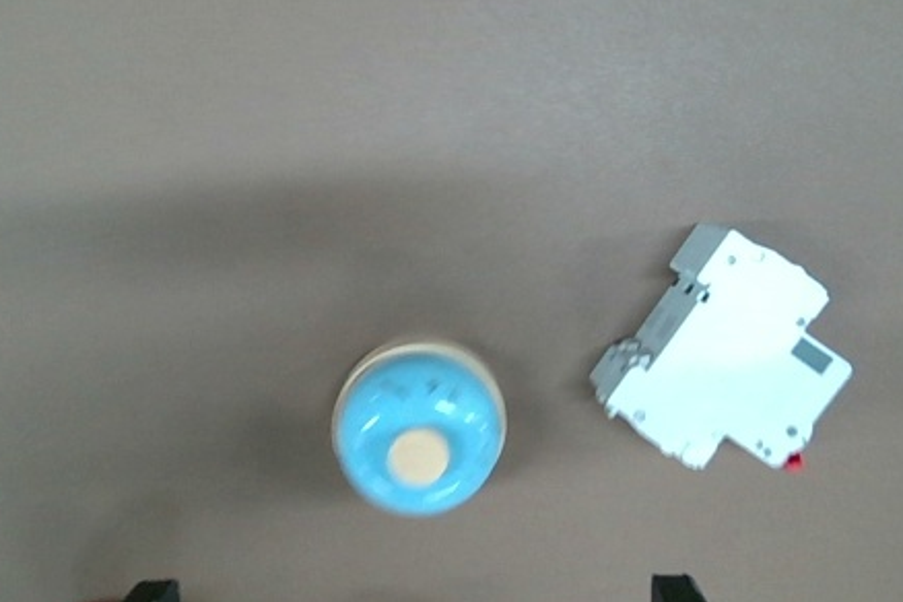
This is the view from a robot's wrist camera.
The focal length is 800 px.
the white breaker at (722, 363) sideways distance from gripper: right: 9.9 centimeters
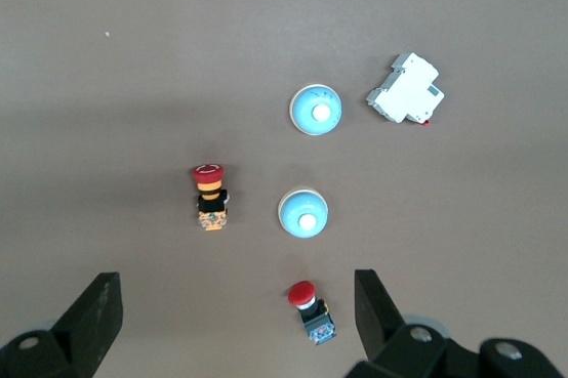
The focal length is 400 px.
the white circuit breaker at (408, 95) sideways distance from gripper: right: 18.8 centimeters
